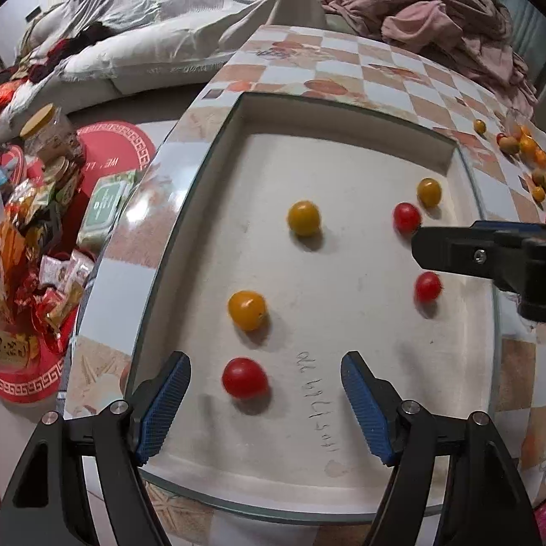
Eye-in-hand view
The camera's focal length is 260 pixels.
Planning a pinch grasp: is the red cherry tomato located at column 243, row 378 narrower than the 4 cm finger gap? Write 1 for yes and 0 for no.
1

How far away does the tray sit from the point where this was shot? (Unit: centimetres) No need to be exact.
Roughly 12 cm.

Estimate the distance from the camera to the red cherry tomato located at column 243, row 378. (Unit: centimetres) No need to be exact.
Roughly 12 cm.

